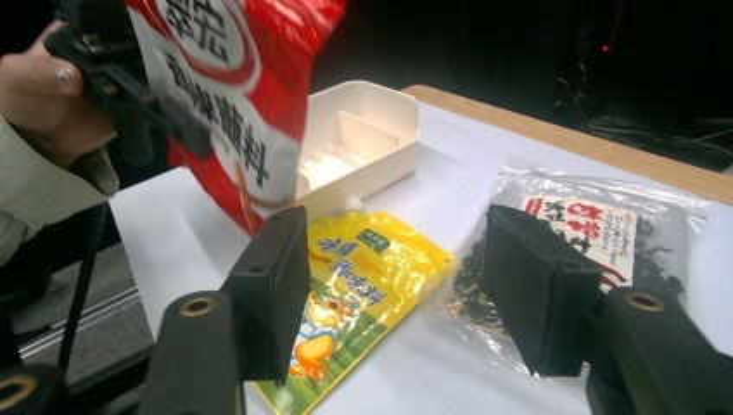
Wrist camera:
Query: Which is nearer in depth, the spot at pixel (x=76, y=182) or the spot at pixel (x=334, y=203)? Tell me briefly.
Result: The spot at pixel (x=76, y=182) is in front.
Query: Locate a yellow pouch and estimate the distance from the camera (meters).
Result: (x=358, y=286), 0.324 meters
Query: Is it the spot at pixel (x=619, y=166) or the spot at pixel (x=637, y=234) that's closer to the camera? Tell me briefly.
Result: The spot at pixel (x=637, y=234) is in front.
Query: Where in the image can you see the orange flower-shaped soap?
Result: No orange flower-shaped soap in view, so I can't say.
